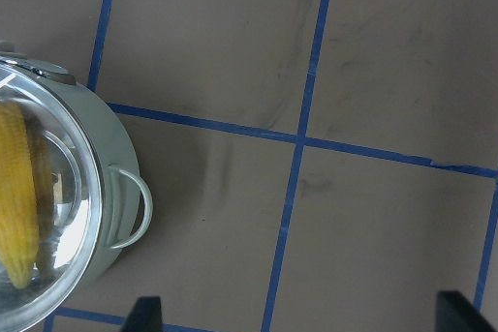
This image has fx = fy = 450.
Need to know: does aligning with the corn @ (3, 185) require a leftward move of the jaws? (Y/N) Y
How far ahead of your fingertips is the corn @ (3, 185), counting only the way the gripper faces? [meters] 0.254 meters
